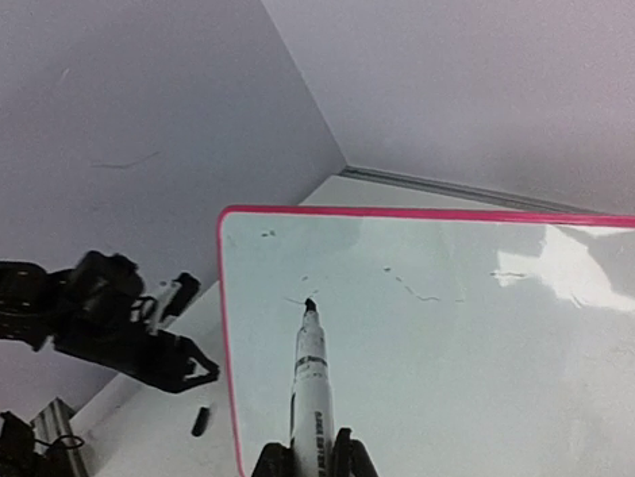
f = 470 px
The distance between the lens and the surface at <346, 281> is 32.4 centimetres.
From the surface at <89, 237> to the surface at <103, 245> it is 2.8 centimetres.
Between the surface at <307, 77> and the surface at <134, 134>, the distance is 35.9 centimetres.
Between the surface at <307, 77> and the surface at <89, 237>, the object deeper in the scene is the surface at <307, 77>.
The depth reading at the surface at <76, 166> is 67.7 centimetres.
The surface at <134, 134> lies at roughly 72.7 centimetres from the camera.
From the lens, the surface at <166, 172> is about 77.6 centimetres away.
